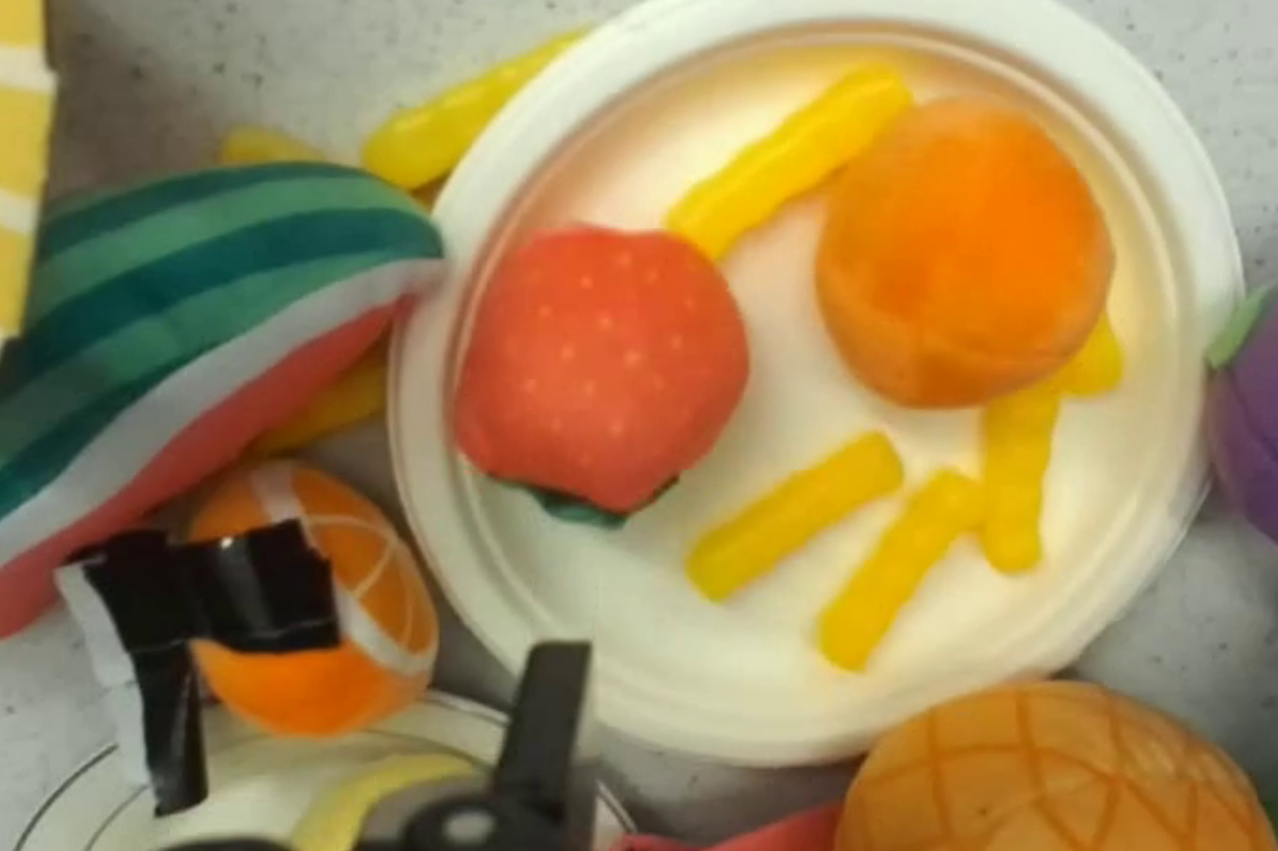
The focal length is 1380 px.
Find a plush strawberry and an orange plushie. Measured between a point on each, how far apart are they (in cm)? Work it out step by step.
Plush strawberry: at (603, 365), depth: about 24.2 cm
Orange plushie: at (967, 251), depth: about 23.3 cm
Offset in the image plane: about 6.4 cm
Depth offset = 24.2 - 23.3 = 0.9 cm
Total distance = sqrt(offset in the image plane^2 + depth offset^2) = sqrt(6.4^2 + 0.9^2) = 6.5 cm
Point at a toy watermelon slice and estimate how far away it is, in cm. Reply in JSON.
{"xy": [146, 374], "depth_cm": 22.0}
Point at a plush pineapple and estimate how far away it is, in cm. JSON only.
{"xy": [1059, 838], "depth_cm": 26.9}
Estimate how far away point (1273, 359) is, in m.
0.259
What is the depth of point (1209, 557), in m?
0.333
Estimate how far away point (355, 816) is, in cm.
28.6
